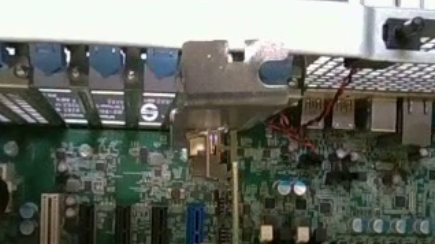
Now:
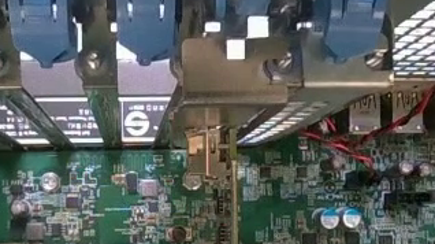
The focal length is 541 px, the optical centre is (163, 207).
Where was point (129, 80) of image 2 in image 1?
[148, 83]
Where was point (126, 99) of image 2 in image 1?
[144, 94]
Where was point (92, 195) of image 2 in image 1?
[114, 162]
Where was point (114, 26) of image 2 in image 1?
[143, 56]
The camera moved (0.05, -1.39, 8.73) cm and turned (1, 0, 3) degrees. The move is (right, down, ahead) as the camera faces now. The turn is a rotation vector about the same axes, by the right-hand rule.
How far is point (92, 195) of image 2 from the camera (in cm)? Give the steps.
Match in image 1: (114, 162)
Lens distortion: small
With the camera's turn undone = (114, 162) rotated by (-1, 0, -3) degrees = (112, 174)
Disparity in y = 174 − 195 = -21 px
Pixels from centre = 174 − 207 = -33 px
Depth = (focal length × move down − pixels from centre × move ahead) ÷ disparity = (541 × (-1.39) − (-33) × 8.73) ÷ (-21) = (-751.99 − (-288.09)) ÷ (-21) = -463.9 ÷ (-21) = 22.1 cm
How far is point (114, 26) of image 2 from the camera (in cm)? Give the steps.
Match in image 1: (143, 56)
Lens distortion: small
With the camera's turn undone = (143, 56) rotated by (-1, 0, -3) degrees = (136, 67)
Disparity in y = 67 − 26 = 41 px
Pixels from centre = 67 − 207 = -140 px
Depth = (focal length × move down − pixels from centre × move ahead) ÷ disparity = (541 × (-1.39) − (-140) × 8.73) ÷ 41 = (-751.99 − (-1222.2)) ÷ 41 = 470.21 ÷ 41 = 11.5 cm
